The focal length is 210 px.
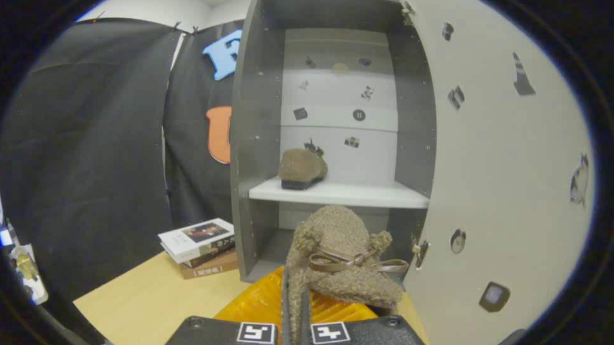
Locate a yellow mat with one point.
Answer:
(259, 302)

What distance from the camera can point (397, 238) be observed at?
0.455 metres

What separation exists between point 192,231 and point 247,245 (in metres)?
0.327

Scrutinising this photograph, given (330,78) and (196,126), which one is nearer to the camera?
(330,78)

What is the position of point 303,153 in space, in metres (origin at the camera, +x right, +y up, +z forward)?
(-0.007, 0.041, 0.384)

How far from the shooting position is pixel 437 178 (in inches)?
11.71

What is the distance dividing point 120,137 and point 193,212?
0.627 meters

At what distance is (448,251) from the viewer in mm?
223

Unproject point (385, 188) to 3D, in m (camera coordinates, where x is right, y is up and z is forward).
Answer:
(0.180, -0.038, 0.450)

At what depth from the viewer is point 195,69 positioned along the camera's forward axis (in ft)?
3.003

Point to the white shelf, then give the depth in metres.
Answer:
(373, 196), 0.361 metres

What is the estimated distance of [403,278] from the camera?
1.148ft

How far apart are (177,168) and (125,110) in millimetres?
488

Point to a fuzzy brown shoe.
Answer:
(340, 255)

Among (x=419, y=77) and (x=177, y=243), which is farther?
(x=177, y=243)

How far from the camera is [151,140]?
2.877ft

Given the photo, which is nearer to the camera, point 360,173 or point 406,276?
point 406,276

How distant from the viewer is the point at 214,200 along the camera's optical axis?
3.143 feet

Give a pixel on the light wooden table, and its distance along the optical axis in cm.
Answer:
(152, 311), 27.5 cm

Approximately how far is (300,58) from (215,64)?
0.603m

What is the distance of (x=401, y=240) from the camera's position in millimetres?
428

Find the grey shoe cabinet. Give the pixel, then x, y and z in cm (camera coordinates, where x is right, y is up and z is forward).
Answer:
(259, 116), at (-9.8, 13.9, 41.8)
